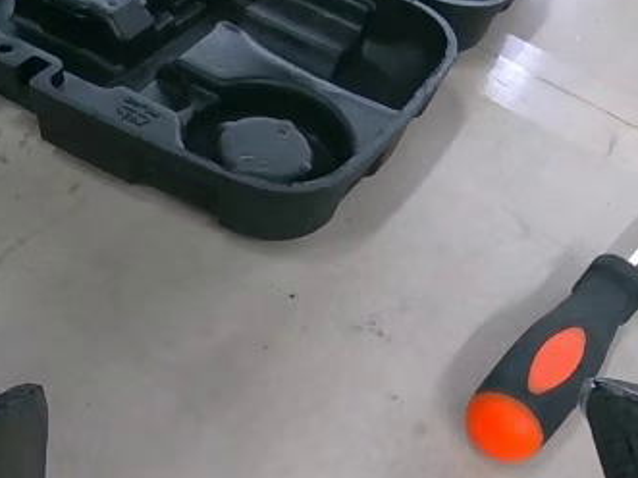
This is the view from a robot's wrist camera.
Compare the depth of the spot at pixel <162, 153> and the spot at pixel <164, 54>; which is closer to the camera?
Answer:
The spot at pixel <162, 153>.
Looking at this photo, would you say the spot at pixel <157, 99> is nearer to the camera than the spot at pixel <496, 394>?
Answer:
No.
what depth is the spot at pixel <332, 259> at
Answer:
~26.0cm.
Estimate the camera's range to the spot at pixel <559, 232>.
Answer:
~29.2cm.
I want to know how far the spot at pixel <232, 54> is from the camera.
Answer:
~29.2cm.
Please determine how far apart the spot at pixel <162, 153> and the spot at pixel <559, 232> are.
Answer:
~14.7cm.
